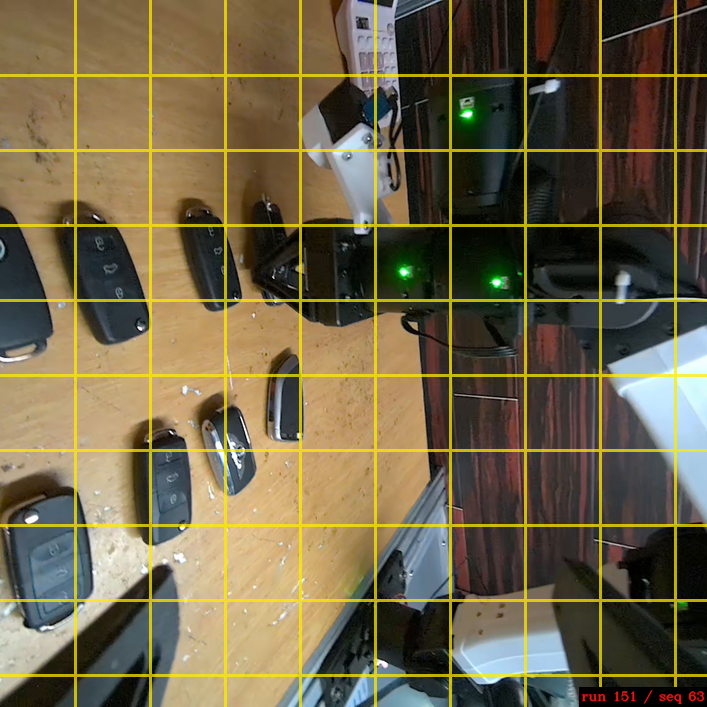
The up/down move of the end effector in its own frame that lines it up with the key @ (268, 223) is 3.0 cm up.
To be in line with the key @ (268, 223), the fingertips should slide 8.2 cm to the left.
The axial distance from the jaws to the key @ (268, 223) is 29.6 cm.
